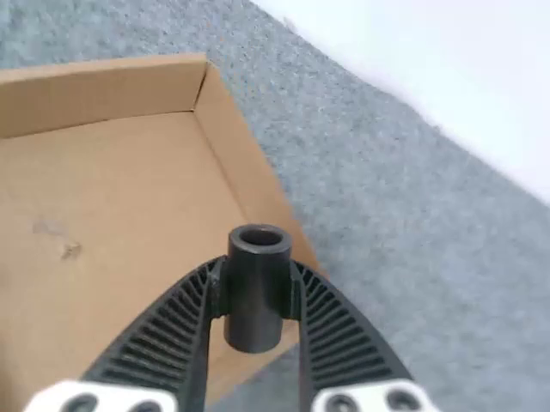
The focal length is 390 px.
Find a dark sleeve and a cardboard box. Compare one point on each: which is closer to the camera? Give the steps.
Dark sleeve: pixel (256, 293), depth ≈ 11.0 cm
Cardboard box: pixel (104, 197), depth ≈ 20.3 cm
Compare the depths: 11.0 < 20.3
Answer: dark sleeve
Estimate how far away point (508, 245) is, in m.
0.331
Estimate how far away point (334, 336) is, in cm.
9.1
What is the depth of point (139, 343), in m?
0.087
